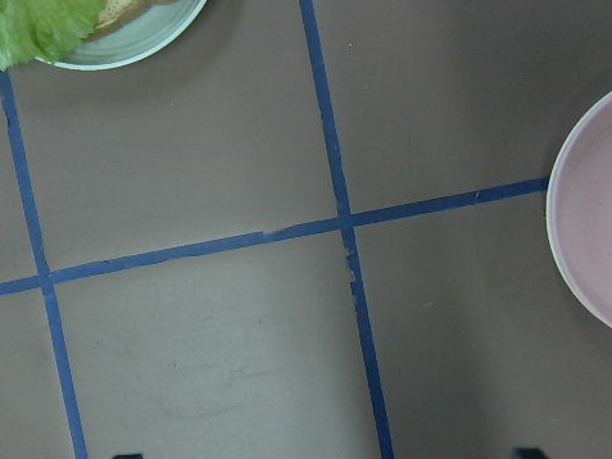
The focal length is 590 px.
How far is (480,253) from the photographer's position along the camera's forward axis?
1.516 ft

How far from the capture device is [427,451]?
1.524 ft

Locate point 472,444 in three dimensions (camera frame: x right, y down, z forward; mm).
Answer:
(130, 168, 464)

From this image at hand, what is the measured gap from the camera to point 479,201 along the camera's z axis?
1.514ft

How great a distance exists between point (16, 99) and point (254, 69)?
0.621ft

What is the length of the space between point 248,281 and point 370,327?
10.1cm

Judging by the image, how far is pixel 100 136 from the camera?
1.513 feet

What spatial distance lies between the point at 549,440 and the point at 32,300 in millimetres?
420

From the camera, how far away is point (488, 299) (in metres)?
0.463

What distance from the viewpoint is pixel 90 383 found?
46.4 cm

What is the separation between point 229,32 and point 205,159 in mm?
98

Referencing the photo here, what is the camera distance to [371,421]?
46.4 centimetres

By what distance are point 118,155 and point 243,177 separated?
99 millimetres

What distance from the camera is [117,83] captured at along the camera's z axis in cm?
46.0

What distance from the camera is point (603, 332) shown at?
1.520 ft

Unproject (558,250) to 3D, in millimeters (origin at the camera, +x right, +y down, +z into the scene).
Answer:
(181, 15, 435)

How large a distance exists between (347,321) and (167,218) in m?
0.162

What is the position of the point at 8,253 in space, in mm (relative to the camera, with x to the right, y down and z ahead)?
(-237, 19, 463)
